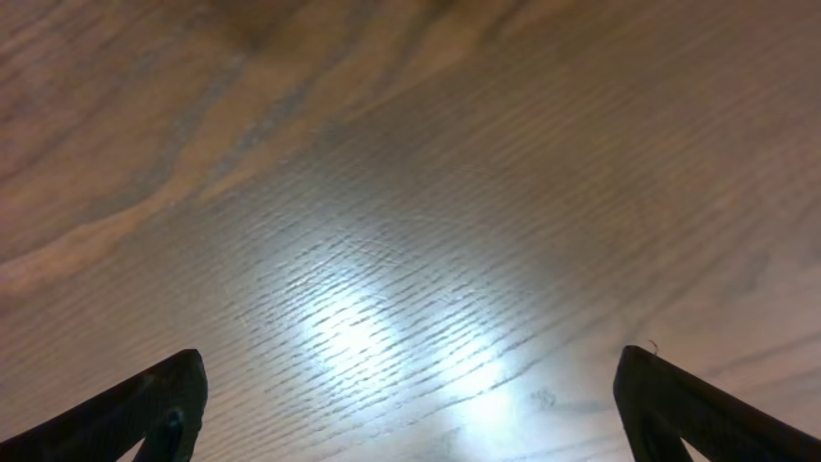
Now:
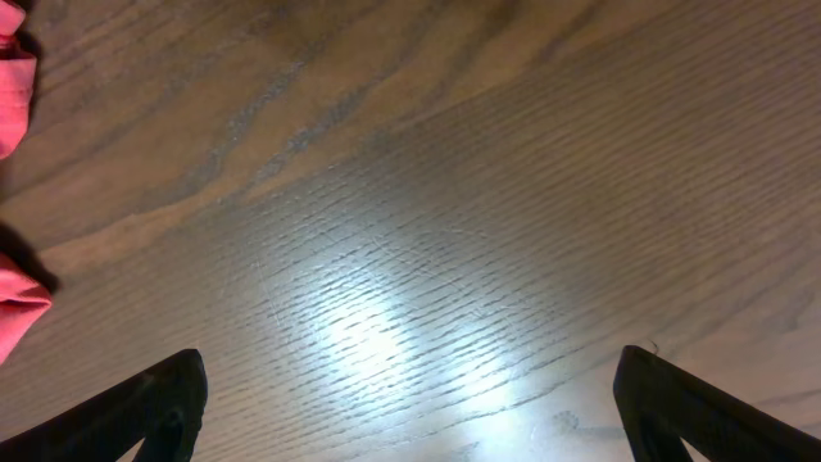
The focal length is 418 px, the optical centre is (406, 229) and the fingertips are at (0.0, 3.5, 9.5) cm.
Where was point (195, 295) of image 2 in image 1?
[156, 303]
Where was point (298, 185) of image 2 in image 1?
[252, 183]
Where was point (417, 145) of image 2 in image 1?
[370, 134]
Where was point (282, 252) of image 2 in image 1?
[243, 252]
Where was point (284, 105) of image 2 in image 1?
[230, 102]
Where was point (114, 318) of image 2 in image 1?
[73, 334]
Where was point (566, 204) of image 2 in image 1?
[525, 183]
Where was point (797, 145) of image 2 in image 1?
[742, 111]
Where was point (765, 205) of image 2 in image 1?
[717, 172]
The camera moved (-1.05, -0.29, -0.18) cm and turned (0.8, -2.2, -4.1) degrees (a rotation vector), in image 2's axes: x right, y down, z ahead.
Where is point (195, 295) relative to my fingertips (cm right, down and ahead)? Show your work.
Same point in image 1: (156, 303)
Lens distortion: small
Corrected for the turn = (156, 303) rotated by (-0.8, 2.2, 4.1) degrees = (172, 290)
Disparity in x = 172 - 195 = -23 px
Pixels from centre = 172 - 406 = -234 px
Depth = (focal length · move right - pixels from centre · move ahead) / disparity = (418 · (-1.05) - (-234) · (-0.18)) / (-23) = (-438.9 - 42.12) / (-23) = -481.02 / (-23) = 20.9 cm
Right of the camera = (x - centre x) · depth / focal length = (195 - 406) · 20.9 / 418 = -10.5 cm
Down from the camera = (y - centre y) · depth / focal length = (295 - 229) · 20.9 / 418 = 3.3 cm
From the fingertips = (right, down, depth) - fingertips = (-10.5, 3.3, 20.9) - (0.0, 3.5, 9.5) = (-10.5, -0.2, 11.4) cm
Between the fingers? no
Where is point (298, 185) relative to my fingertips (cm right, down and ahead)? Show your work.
Same point in image 1: (252, 183)
Lens distortion: small
Corrected for the turn = (252, 183) rotated by (-0.8, 2.2, 4.1) degrees = (274, 179)
Disparity in x = 274 - 298 = -24 px
Pixels from centre = 274 - 406 = -132 px
Depth = (focal length · move right - pixels from centre · move ahead) / disparity = (418 · (-1.05) - (-132) · (-0.18)) / (-24) = (-438.9 - 23.76) / (-24) = -462.66 / (-24) = 19.3 cm
Right of the camera = (x - centre x) · depth / focal length = (298 - 406) · 19.3 / 418 = -5.0 cm
Down from the camera = (y - centre y) · depth / focal length = (185 - 229) · 19.3 / 418 = -2.0 cm
From the fingertips = (right, down, depth) - fingertips = (-5.0, -2.0, 19.3) - (0.0, 3.5, 9.5) = (-5.0, -5.5, 9.8) cm
Between the fingers? no
